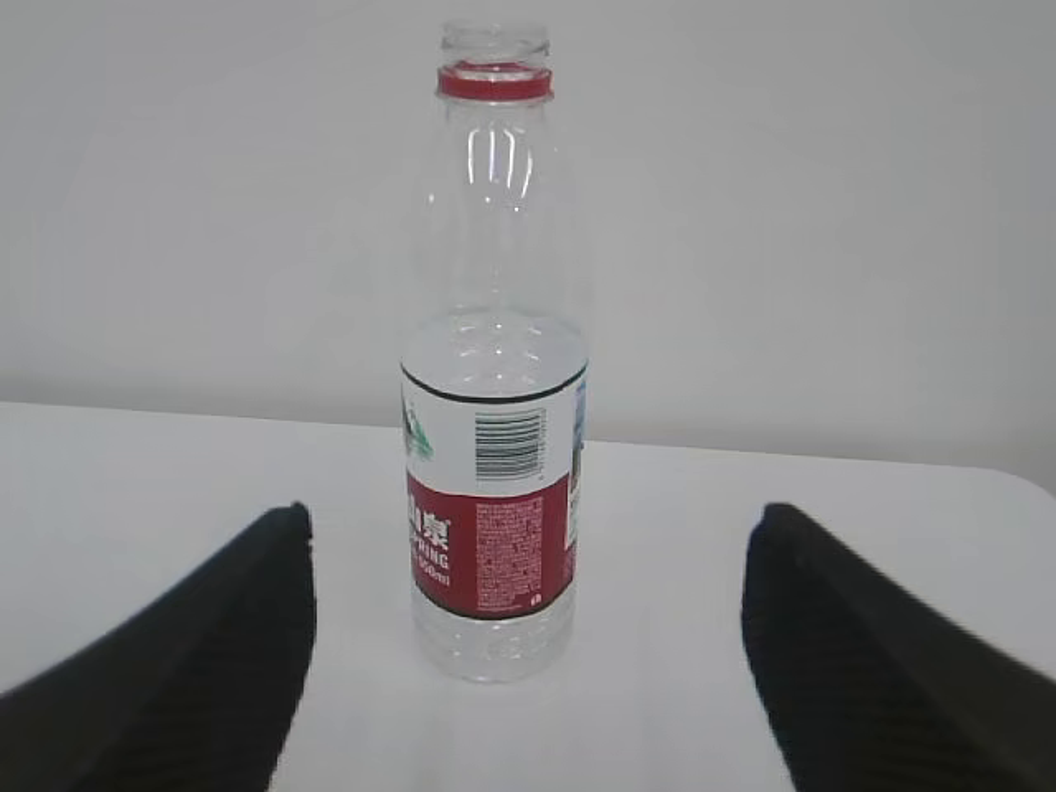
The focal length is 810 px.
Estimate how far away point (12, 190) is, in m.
0.434
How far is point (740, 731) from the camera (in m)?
0.288
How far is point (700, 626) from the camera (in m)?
0.332
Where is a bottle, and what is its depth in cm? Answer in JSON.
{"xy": [497, 292], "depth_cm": 24.1}
